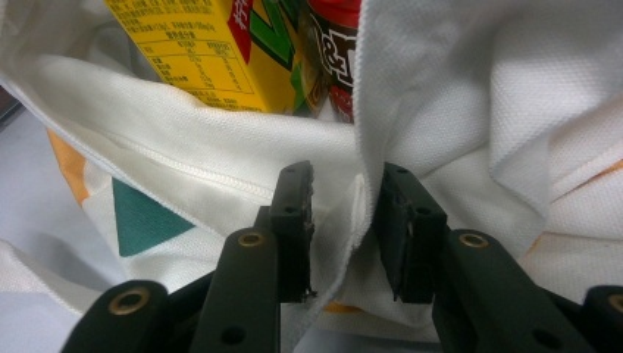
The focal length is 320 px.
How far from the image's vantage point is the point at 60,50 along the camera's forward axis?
134 millimetres

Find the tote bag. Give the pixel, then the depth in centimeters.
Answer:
(478, 111), 9.6 centimeters

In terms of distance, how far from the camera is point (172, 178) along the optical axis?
10.4cm

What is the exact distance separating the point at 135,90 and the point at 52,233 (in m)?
0.089

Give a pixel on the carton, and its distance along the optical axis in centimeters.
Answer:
(212, 50), 9.6 centimeters

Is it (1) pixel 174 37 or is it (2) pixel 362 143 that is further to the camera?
(1) pixel 174 37

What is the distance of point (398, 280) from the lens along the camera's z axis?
0.075m

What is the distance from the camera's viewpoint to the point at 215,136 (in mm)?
110

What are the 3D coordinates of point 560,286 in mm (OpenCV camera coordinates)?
(69, 30, 87)

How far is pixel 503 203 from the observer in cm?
9.1

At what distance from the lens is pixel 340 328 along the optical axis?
0.330ft

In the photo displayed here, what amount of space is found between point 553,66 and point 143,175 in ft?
0.411

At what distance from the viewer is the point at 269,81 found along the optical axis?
0.355ft

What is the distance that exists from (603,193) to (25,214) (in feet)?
0.792

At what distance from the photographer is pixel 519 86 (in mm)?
80

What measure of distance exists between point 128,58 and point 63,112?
53 mm

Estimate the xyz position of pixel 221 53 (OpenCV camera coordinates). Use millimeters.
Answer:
(-27, -37, 97)

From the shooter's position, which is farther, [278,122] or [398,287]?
[278,122]
